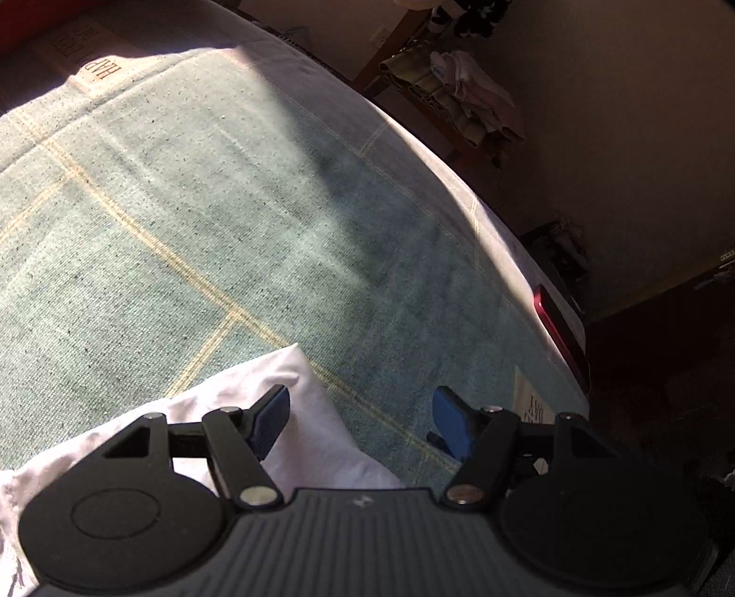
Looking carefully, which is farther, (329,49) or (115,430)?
(329,49)

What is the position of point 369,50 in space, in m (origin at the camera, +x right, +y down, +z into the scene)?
(0.011, -0.923, 1.070)

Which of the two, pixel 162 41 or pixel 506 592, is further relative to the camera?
pixel 162 41

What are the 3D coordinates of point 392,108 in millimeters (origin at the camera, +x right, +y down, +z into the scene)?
(95, -723, 1200)

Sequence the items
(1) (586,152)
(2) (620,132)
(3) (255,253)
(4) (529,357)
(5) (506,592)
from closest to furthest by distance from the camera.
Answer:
1. (5) (506,592)
2. (3) (255,253)
3. (4) (529,357)
4. (2) (620,132)
5. (1) (586,152)

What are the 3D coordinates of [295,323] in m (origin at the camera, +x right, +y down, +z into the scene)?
(-0.043, 0.015, 0.207)

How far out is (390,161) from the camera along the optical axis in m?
0.329

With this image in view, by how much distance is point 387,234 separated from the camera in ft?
0.926

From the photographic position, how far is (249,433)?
0.314ft

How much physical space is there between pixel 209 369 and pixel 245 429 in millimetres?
84

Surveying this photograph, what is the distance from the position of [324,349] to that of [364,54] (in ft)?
4.238

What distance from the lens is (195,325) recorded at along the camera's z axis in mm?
173

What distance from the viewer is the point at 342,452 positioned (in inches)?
6.88

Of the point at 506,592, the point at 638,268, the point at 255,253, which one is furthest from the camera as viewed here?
the point at 638,268

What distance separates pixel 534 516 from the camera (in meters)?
0.048

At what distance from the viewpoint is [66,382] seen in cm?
11.9

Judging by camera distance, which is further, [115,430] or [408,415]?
[408,415]

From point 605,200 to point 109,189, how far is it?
57.79 inches

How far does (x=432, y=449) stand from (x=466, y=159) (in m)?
0.711

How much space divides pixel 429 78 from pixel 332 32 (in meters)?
0.625

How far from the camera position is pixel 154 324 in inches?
6.27

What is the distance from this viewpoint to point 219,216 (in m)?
0.204

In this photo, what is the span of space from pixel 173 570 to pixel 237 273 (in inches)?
7.01
